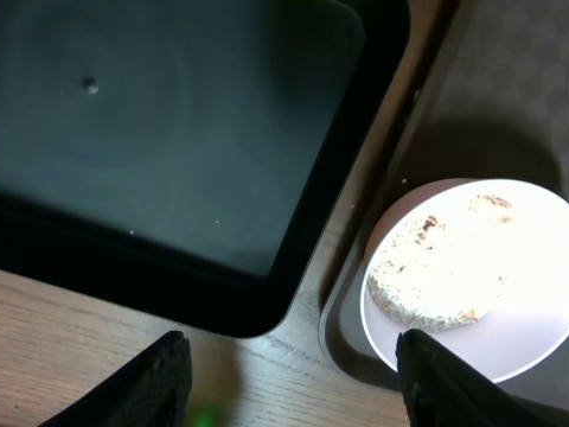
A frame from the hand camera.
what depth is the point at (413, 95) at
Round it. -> 21 centimetres or so.
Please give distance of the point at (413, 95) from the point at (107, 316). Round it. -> Roughly 23 centimetres.
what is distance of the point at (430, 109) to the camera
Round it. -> I'd say 21 centimetres.
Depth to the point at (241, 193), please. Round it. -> Maybe 22 centimetres.
